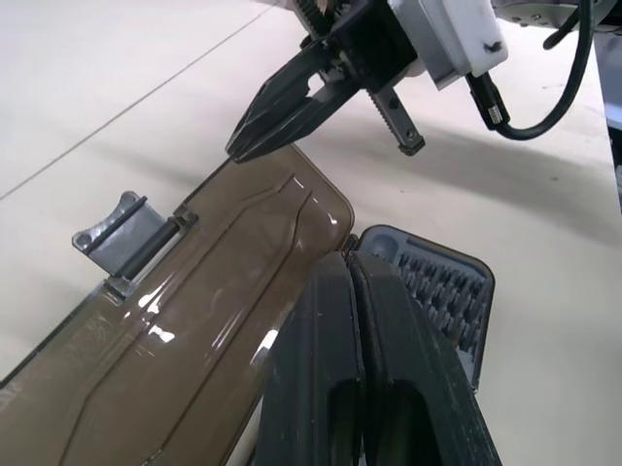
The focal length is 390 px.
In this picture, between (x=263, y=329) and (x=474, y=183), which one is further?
(x=474, y=183)

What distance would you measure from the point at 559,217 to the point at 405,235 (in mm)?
132

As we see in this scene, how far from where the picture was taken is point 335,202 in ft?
0.81

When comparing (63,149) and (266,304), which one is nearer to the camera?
(266,304)

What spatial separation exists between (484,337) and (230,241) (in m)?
0.14

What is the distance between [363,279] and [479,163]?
0.901 feet

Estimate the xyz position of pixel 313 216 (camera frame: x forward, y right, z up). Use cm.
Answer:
(23.8, 0.1, 1.1)

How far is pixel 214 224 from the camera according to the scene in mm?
212

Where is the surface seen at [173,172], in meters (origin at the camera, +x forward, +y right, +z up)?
(0.278, -0.100, 0.045)

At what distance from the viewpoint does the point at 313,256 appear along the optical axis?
0.735ft

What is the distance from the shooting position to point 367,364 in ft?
0.20

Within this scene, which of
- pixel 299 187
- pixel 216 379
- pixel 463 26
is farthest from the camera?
pixel 299 187

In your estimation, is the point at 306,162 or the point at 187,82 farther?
the point at 187,82

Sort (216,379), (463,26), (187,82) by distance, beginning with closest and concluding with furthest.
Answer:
(463,26) < (216,379) < (187,82)

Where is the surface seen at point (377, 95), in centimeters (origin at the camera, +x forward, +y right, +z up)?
(18.4, 3.2, 6.7)

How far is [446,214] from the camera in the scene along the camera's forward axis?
10.51 inches

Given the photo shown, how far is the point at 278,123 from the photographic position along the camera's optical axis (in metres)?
0.18

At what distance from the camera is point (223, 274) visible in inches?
7.95

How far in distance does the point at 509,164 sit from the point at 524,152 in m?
0.03

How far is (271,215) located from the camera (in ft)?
0.75

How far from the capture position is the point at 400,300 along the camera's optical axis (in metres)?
0.07

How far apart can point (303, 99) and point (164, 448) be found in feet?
0.55

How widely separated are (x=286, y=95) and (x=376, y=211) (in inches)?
4.33
